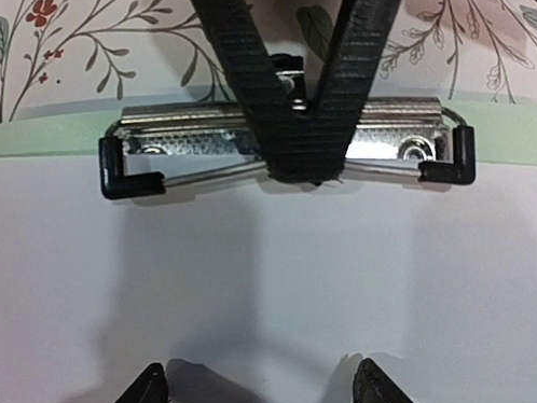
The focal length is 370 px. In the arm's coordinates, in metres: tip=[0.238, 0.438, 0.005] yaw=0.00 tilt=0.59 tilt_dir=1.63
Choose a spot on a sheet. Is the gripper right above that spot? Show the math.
Sheet: at (265, 279)
Going straight down, the gripper lands at: (261, 375)
Error right in the image ≈ 0.002 m
Error up in the image ≈ 0.029 m
Image right, in the arm's axes = (cos(yaw), sin(yaw)) = (cos(0.00), sin(0.00)) = (1.000, 0.000)
Image up, in the arm's axes = (-sin(yaw), cos(yaw)) = (0.000, 1.000)
Move = error right × image right + error up × image up = 0.002 × (1.000, 0.000) + 0.029 × (0.000, 1.000) = (0.002, 0.029) m
New position = tip + move = (0.238, 0.438) + (0.002, 0.029) = (0.240, 0.467) m
Distance to move = √(0.002² + 0.029²) = 0.029 m
Lined up (within 0.02 m)? 0.029 ≥ 0.02, so no
